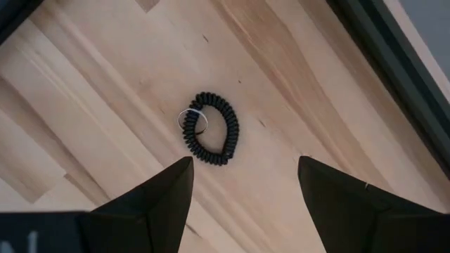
Edge to edge, the black spring keychain spans 0.05 meters.
